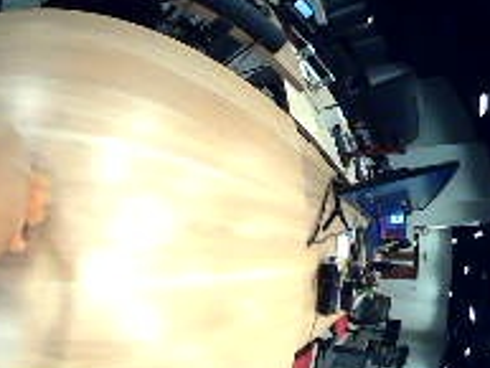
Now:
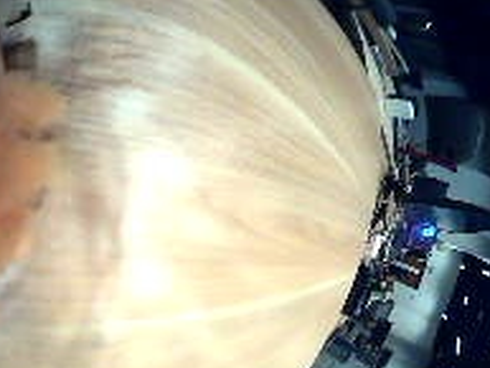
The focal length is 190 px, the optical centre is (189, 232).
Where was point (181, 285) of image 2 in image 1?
[107, 261]
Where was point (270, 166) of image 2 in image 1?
[154, 194]
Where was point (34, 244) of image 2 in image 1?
[38, 238]
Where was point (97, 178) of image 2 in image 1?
[64, 210]
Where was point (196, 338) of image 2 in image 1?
[125, 300]
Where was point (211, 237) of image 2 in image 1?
[121, 234]
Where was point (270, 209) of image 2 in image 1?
[159, 218]
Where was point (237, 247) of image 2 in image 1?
[139, 240]
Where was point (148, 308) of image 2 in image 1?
[91, 273]
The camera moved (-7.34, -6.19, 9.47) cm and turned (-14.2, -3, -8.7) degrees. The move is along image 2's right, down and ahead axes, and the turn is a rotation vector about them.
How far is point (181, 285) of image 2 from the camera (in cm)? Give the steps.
Match in image 1: (107, 261)
Lens distortion: small
With the camera's turn undone = (107, 261) rotated by (14.2, 3, 8.7) degrees = (119, 202)
Disparity in y = 202 - 285 = -83 px
Pixels from centre = 202 - 232 = -30 px
Depth = (focal length * move down - pixels from centre * move ahead) / disparity = (190 * (-6.19) - (-30) * 9.47) / (-83) = (-1176.1 - (-284.1)) / (-83) = -892 / (-83) = 10.7 cm
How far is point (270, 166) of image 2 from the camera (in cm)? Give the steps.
Match in image 1: (154, 194)
Lens distortion: too large to triangulate
Depth ~ 11.6 cm
